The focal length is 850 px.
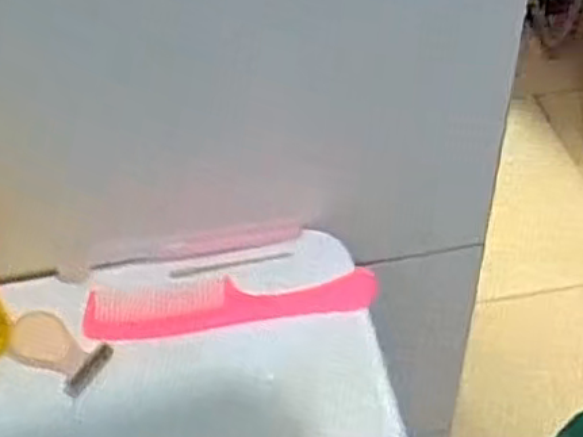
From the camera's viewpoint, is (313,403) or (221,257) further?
(221,257)

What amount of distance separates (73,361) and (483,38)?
385 mm

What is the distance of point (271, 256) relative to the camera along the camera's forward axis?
25.68 inches

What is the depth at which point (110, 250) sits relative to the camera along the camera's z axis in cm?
64.7

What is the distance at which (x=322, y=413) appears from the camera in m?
0.584

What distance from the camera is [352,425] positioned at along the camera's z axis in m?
0.570

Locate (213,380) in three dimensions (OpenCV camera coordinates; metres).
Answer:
(-0.056, 0.116, 0.602)

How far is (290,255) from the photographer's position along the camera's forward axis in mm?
654

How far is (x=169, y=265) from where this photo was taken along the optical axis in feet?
2.128

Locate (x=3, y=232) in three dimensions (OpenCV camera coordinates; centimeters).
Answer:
(-21.5, 1.0, 63.5)

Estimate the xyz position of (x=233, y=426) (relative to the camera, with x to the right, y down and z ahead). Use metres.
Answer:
(-0.041, 0.147, 0.596)

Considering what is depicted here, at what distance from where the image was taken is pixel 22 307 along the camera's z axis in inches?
25.70

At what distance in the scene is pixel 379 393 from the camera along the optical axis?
56.9 cm

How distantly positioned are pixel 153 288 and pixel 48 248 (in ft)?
0.289

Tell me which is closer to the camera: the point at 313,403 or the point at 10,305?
the point at 313,403

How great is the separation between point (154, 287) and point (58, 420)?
117 mm

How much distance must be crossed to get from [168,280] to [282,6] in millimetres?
220

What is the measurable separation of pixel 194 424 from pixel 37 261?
0.576 feet

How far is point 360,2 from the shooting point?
59.8 centimetres

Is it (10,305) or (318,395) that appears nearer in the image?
(318,395)

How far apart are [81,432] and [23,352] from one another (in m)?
0.070
